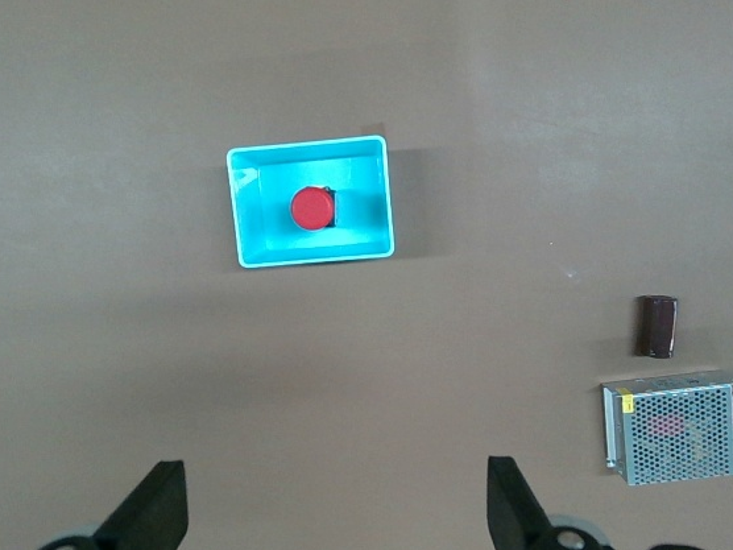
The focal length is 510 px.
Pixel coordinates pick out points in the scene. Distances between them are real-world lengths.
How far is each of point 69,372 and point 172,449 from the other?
14.3 centimetres

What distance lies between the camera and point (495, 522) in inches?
5.51

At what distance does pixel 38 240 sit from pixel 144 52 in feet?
0.760

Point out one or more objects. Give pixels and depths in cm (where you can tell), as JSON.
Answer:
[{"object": "button", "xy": [314, 206], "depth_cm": 45.4}, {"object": "box", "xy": [375, 206]}]

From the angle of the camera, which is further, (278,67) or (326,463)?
(326,463)

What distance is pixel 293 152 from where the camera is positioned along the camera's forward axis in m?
0.481

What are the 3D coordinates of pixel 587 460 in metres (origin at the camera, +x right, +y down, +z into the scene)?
(0.243, 0.205, 0.556)

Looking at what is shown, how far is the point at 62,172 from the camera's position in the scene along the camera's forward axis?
0.541 m

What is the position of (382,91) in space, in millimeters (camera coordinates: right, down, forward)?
(17, -184, 513)

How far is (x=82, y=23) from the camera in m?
0.519

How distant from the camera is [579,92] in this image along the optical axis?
1.652ft

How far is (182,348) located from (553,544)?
0.518 meters

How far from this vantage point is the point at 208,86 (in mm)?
521

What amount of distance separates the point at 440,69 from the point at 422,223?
6.07 inches

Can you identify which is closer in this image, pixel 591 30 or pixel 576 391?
pixel 591 30

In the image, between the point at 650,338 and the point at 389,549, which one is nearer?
the point at 650,338

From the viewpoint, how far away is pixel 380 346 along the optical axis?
55.0 cm

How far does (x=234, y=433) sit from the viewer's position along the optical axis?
0.572 m
